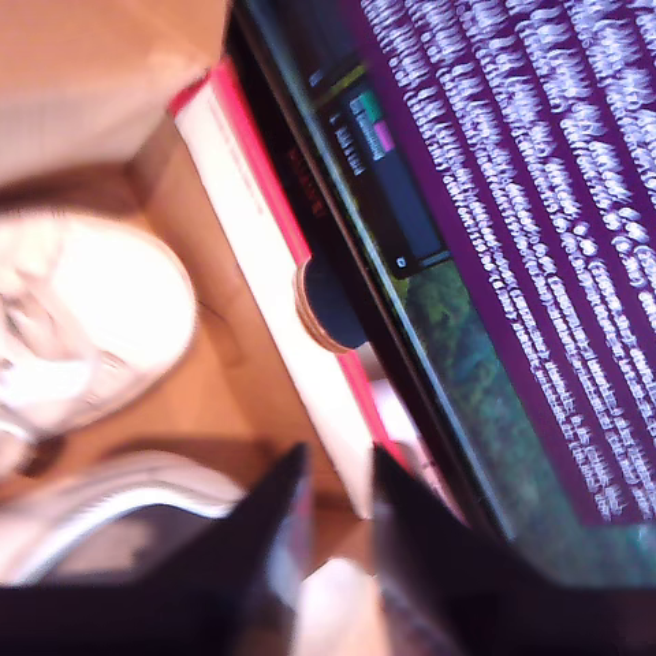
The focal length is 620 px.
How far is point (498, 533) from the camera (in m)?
0.28
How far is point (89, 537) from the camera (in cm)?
23.6
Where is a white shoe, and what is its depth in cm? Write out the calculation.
Location: (36, 317)
Opposite edges: (8, 213), (46, 436)
Apparent size = sqrt((46 - 8)^2 + (436 - 213)^2) = 226 px
Physical size ≈ 9.4 cm
Distance from the camera = focal length * physical size / apparent size = 620 * 9.4 / 226 = 25.8 cm
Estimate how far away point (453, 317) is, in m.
0.25
